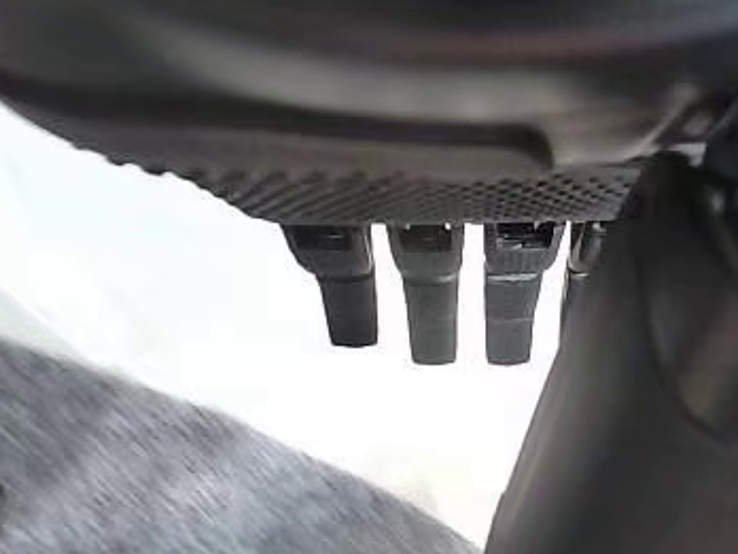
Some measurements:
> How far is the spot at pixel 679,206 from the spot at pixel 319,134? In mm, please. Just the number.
37
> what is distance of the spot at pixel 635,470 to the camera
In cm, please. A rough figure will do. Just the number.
7
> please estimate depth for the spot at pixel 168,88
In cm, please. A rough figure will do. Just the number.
7
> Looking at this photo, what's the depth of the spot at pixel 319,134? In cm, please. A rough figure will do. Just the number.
7
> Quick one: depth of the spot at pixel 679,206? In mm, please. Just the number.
62
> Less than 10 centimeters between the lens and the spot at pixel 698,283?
Yes
